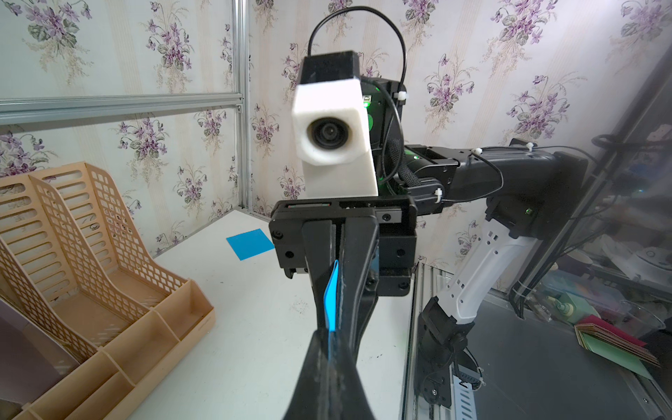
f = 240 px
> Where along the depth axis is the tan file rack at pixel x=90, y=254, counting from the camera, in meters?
Approx. 0.443 m
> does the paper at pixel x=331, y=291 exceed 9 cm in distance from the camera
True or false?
True
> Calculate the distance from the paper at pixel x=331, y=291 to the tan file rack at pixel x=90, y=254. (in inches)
Approx. 22.1 in
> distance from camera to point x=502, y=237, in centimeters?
Approx. 38.6 cm
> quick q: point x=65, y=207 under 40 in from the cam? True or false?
True
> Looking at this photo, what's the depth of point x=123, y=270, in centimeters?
Approx. 59.9 cm
